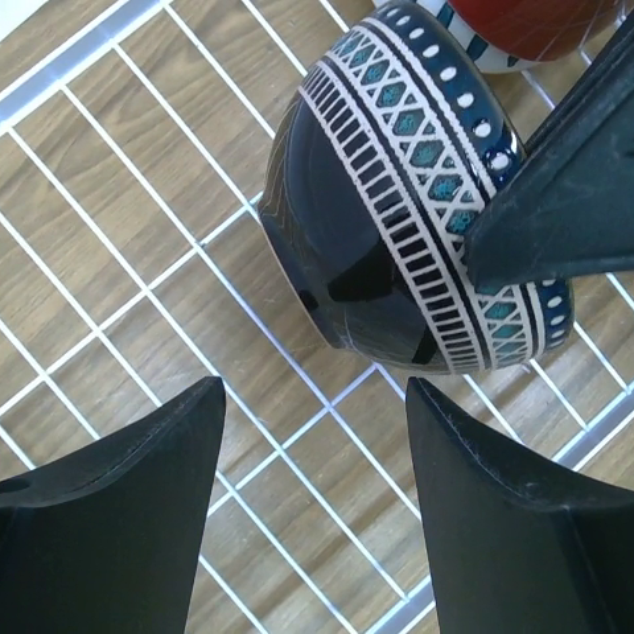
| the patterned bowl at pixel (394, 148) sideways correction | right 2.0 cm |
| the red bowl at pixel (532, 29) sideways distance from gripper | right 8.0 cm |
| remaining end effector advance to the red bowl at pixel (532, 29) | 12.3 cm |
